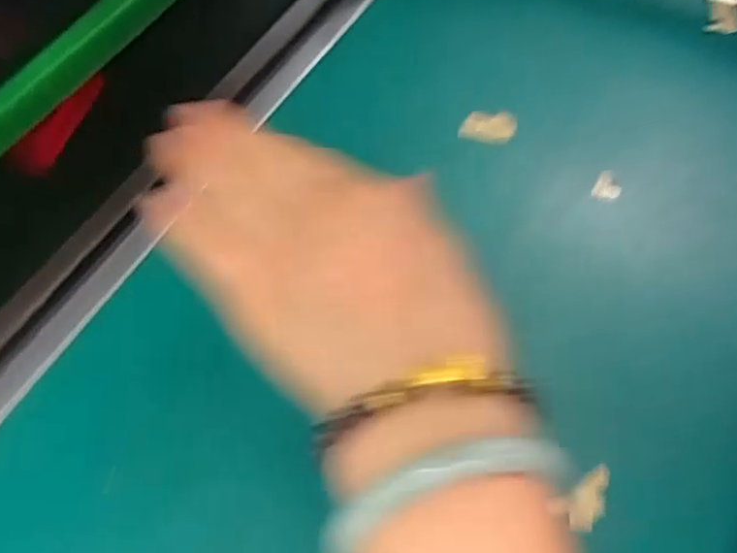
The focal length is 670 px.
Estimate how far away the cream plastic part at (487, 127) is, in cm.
36.8
